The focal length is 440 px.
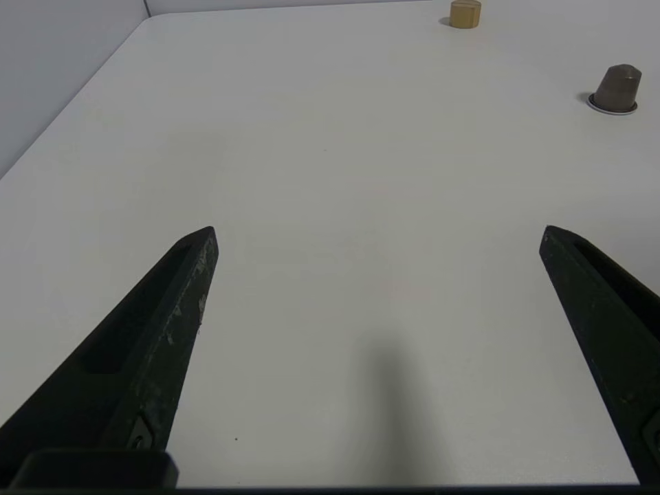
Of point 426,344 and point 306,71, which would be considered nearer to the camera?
point 426,344

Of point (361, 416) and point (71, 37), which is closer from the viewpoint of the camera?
point (361, 416)

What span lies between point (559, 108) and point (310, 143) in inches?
7.82

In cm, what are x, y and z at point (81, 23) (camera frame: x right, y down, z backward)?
(-23.7, -21.3, -42.3)

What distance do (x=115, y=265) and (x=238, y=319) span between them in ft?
0.283

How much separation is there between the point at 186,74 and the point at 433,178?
0.275 m

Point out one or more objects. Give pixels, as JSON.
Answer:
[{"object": "block", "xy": [466, 14]}]

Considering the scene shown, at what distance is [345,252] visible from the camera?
25.0cm

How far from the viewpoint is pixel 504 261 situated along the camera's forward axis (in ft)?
0.782

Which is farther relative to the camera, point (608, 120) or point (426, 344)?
point (608, 120)

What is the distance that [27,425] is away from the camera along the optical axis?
65 millimetres

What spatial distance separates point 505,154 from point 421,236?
0.104 meters

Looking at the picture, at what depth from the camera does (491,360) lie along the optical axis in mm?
199

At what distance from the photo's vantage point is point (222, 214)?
0.919 ft

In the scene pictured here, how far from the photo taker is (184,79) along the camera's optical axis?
421 millimetres

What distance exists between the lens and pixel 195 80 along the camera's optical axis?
0.417 meters

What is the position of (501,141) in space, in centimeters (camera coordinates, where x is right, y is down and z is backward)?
(12.4, -7.6, -31.6)

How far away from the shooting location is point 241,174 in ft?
1.011
